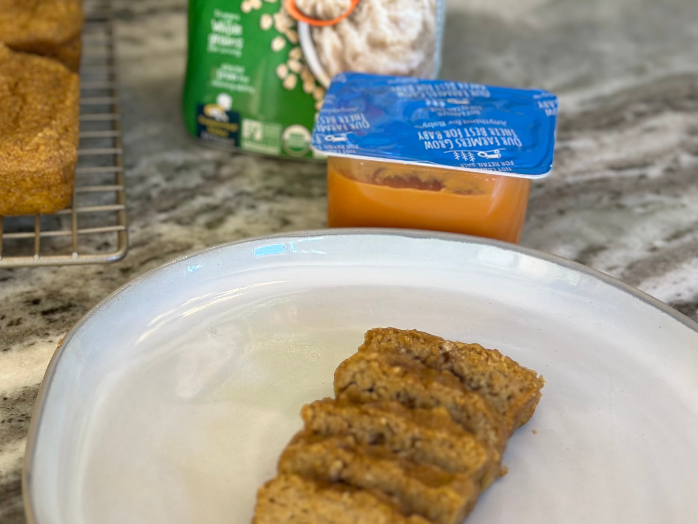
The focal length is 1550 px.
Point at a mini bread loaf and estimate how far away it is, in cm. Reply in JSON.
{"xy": [390, 469], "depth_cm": 44.1}
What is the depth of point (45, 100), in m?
0.58
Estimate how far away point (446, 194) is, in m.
0.54
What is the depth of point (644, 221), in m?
0.59
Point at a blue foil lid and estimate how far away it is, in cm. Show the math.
Position in the image: (437, 124)
Edges: (317, 115), (555, 133)
Apparent span = √((555 - 317)² + (133 - 115)²) = 239 px
Real span ≈ 8.2 cm
Distance = focal length · real span / apparent span = 1550 · 8.2 / 239 = 53.2 cm
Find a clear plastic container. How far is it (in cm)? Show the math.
Position in the image: (426, 198)
Edges: (329, 189), (526, 207)
Apparent span = √((526 - 329)² + (207 - 189)²) = 198 px
Real span ≈ 6.9 cm
Distance = focal length · real span / apparent span = 1550 · 6.9 / 198 = 54.0 cm
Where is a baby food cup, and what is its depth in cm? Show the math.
Position in the image: (433, 154)
Edges: (313, 147), (551, 158)
Apparent span = √((551 - 313)² + (158 - 147)²) = 238 px
Real span ≈ 8.3 cm
Distance = focal length · real span / apparent span = 1550 · 8.3 / 238 = 54.1 cm
